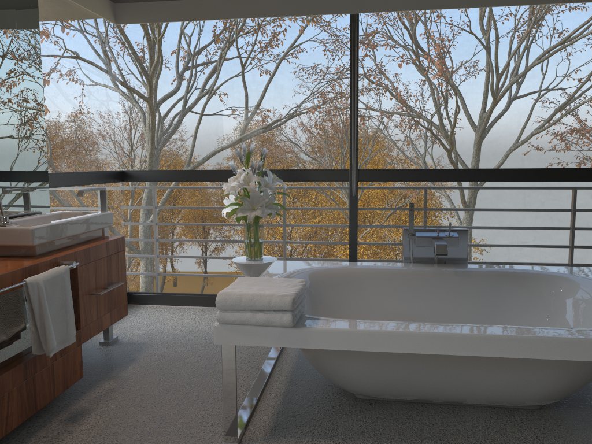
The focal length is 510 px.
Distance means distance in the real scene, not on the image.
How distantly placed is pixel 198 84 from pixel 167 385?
4.32 m

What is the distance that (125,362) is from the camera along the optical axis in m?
2.94

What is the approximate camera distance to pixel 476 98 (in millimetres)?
5295

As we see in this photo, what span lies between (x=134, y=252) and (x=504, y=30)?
45.8 feet

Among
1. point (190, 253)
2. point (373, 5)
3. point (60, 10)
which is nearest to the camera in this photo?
point (373, 5)

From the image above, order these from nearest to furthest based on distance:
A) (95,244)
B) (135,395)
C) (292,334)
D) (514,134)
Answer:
(292,334) → (135,395) → (95,244) → (514,134)

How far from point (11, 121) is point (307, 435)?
7.17 ft

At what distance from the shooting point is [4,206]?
2700mm

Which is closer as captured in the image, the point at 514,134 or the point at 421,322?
the point at 421,322

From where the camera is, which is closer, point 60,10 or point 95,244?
point 95,244

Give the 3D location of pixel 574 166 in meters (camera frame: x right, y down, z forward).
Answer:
(2.76, -0.50, 5.08)

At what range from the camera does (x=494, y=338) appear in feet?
6.17

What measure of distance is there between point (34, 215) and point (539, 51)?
4.94 metres

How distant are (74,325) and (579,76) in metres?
5.13

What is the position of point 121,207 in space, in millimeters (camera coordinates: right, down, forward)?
(-2812, -145, 8243)

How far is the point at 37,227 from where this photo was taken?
2340 millimetres

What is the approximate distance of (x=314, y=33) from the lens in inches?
228

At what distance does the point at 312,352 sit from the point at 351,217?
1622 millimetres

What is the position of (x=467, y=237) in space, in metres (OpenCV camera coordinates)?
(1.07, 0.13, 3.19)

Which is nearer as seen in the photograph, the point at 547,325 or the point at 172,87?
the point at 547,325

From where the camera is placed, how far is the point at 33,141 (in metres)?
2.93

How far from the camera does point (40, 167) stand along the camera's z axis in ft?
9.83

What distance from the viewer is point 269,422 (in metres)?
2.25
